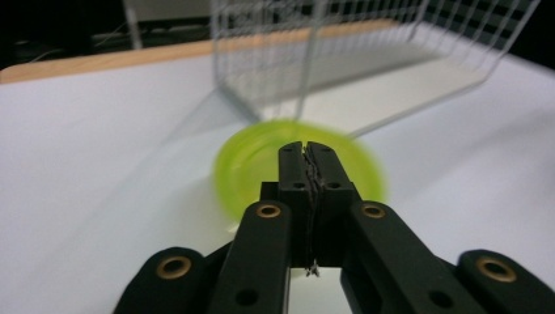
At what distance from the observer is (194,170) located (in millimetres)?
248

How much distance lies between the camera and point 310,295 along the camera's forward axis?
0.593ft

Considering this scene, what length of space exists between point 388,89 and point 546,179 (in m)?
0.19

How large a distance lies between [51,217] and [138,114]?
13.4 centimetres

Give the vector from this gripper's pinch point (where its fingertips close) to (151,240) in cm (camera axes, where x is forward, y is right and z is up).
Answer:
(8.2, -9.7, -5.0)

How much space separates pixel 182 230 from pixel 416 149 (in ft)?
0.82

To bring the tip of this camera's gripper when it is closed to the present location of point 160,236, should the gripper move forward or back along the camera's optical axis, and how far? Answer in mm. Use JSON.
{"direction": "forward", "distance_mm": 85}

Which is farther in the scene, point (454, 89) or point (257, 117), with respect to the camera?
point (454, 89)

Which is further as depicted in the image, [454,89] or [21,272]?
[454,89]

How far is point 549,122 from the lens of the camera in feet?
1.27

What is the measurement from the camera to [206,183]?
0.784 ft

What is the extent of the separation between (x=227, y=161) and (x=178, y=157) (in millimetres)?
101

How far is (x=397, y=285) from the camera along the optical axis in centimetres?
4.9

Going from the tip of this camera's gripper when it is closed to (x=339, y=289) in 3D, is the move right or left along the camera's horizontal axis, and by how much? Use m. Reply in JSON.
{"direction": "right", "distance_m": 0.031}

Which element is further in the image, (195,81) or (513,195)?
(195,81)

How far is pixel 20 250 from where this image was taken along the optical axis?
180 mm

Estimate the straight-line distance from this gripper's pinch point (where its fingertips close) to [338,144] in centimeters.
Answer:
9.3

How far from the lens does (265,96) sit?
325 mm

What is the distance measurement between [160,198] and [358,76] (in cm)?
30.2

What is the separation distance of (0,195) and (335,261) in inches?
10.01

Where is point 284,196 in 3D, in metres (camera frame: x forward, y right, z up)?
(0.080, 0.002, -0.011)

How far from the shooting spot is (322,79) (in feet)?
1.23

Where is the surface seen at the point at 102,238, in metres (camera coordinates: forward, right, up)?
(0.192, -0.119, -0.056)

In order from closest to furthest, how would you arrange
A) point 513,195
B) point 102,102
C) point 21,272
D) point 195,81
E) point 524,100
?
point 21,272, point 513,195, point 102,102, point 195,81, point 524,100

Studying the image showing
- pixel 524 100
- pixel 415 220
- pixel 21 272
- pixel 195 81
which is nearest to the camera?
pixel 21 272

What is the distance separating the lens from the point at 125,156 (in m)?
0.25

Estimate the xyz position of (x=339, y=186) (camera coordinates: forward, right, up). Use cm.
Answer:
(8.0, 1.8, -0.8)
